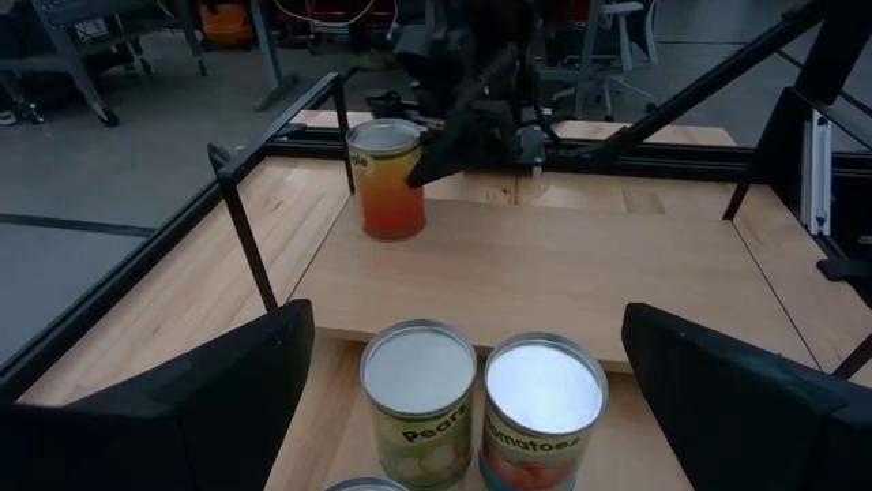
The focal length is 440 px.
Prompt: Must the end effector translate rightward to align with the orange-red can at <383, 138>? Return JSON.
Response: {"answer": false}

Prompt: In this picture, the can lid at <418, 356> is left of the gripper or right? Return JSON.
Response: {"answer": "left"}

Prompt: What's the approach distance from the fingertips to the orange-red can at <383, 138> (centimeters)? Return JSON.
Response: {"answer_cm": 30.3}

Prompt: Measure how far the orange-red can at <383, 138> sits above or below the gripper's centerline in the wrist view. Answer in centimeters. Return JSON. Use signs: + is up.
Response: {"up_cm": 1.5}

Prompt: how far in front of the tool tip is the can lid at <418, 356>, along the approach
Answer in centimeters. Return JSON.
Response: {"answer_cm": 13.1}

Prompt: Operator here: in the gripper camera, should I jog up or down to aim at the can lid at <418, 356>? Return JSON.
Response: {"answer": "down"}

